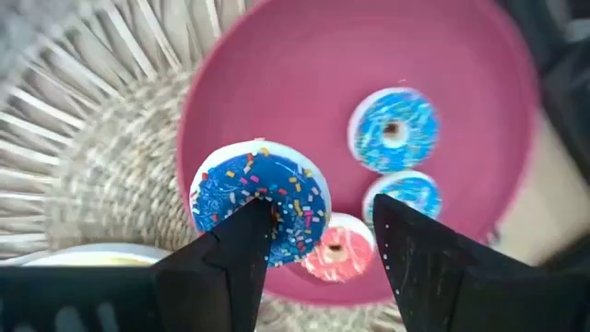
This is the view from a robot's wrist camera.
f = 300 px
> To sit in the horizontal centre of the image, should the blue-iced donut at 394,123 move right or left?
(1) left
(2) right
1
> With the red-pink donut at 336,262 held still, would the gripper need to move right to line up with it?
(1) No
(2) Yes
2
> To bring the red plate at 312,52 over to the blue-iced donut at 394,123, does the robot need to move it down or up in the image?
(1) up
(2) down
2
> If the robot picked up the blue-iced donut at 394,123, which way would it have to carry it in the image to reach the red-pink donut at 336,262, down or up?
(1) up
(2) down
2
